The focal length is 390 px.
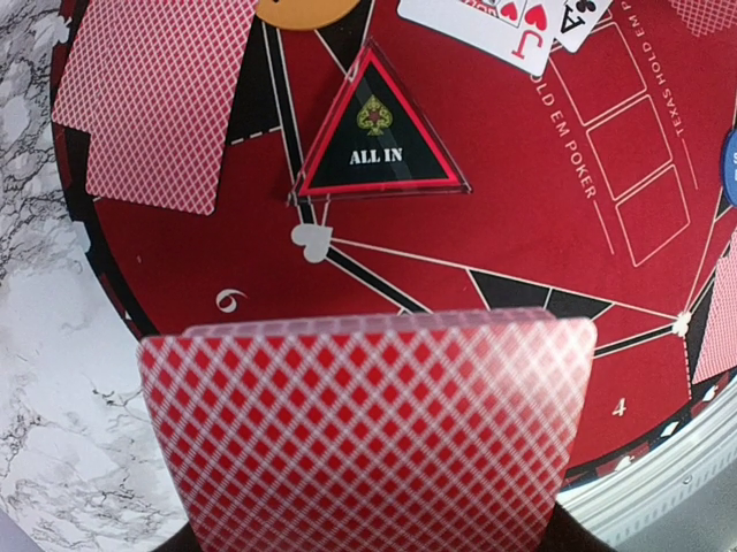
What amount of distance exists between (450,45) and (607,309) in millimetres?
141

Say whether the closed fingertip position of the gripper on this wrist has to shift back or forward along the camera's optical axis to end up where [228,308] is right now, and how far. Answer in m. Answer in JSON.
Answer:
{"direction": "forward", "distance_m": 0.062}

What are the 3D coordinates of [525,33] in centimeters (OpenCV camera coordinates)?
(6.1, -10.1, 12.7)

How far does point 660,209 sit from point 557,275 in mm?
68

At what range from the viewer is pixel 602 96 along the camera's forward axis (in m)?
0.14

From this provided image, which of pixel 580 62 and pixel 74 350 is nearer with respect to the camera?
pixel 580 62

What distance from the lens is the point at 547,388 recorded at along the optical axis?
4.9 centimetres

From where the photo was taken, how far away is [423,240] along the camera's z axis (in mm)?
152

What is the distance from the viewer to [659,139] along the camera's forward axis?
0.14 metres

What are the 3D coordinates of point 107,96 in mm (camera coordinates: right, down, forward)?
(-110, -77, 121)

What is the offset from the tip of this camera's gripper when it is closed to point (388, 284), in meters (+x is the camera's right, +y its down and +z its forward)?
(0.004, -0.053, 0.064)

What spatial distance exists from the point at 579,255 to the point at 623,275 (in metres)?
0.03

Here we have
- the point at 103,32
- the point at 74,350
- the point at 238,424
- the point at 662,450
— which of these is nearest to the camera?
the point at 238,424

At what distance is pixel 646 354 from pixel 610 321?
4.2 centimetres

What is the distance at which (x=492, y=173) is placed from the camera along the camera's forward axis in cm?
14.5

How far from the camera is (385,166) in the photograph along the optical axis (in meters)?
0.14

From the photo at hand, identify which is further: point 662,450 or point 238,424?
point 662,450

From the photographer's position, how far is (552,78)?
0.438 ft

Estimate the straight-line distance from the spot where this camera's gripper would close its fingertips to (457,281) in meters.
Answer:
0.09

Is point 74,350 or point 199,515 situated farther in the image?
point 74,350

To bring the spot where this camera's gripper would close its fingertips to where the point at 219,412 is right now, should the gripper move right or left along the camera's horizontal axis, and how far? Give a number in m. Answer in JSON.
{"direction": "left", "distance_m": 0.021}

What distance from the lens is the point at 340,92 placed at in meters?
0.12

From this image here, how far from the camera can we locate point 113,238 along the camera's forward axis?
140 mm

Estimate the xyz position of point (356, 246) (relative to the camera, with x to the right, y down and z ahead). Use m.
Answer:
(-0.007, -0.014, 0.151)

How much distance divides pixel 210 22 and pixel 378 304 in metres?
0.13

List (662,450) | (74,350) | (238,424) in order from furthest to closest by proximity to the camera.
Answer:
(662,450) → (74,350) → (238,424)

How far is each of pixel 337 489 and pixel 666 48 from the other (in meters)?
0.22
